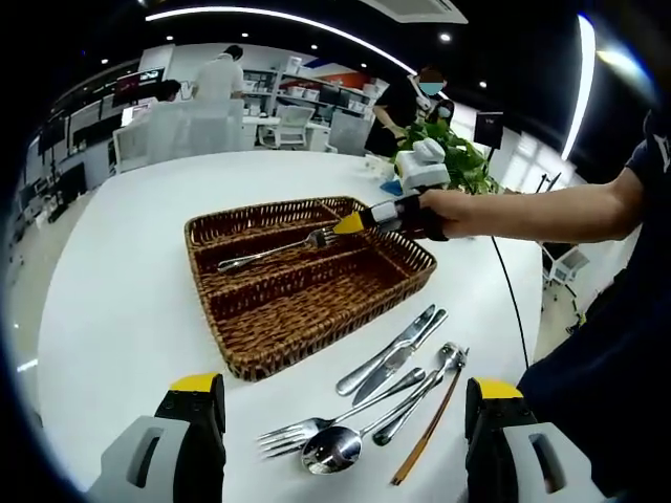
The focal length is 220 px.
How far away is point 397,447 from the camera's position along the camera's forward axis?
0.549 feet

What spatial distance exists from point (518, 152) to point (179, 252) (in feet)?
18.48

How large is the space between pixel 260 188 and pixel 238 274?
1.113 ft

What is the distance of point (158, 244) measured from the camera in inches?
10.80

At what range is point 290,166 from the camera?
29.08 inches

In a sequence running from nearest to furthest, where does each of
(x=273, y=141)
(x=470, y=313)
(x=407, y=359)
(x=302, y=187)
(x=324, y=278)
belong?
1. (x=407, y=359)
2. (x=324, y=278)
3. (x=470, y=313)
4. (x=302, y=187)
5. (x=273, y=141)

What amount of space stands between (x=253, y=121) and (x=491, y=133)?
8.450 ft

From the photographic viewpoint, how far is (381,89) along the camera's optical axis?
12.818 feet

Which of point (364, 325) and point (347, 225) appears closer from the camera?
point (364, 325)

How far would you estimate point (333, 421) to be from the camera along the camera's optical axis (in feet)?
0.59

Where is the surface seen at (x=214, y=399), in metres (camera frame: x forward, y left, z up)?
(0.069, 0.056, -0.054)

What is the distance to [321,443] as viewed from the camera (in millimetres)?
139

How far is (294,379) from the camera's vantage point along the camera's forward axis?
202 millimetres

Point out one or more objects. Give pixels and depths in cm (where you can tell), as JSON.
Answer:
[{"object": "chopstick", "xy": [428, 435], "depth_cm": 17.9}, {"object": "spoon", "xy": [334, 449], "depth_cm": 13.7}, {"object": "wicker tray", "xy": [242, 365], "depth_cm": 15.5}, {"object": "fork", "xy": [275, 252], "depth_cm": 31.8}, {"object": "white table", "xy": [126, 314]}]

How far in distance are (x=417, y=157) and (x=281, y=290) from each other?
253mm

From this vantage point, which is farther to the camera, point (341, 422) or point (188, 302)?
point (188, 302)

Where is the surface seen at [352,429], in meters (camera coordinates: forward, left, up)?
(0.177, -0.005, -0.155)

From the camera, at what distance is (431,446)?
171mm
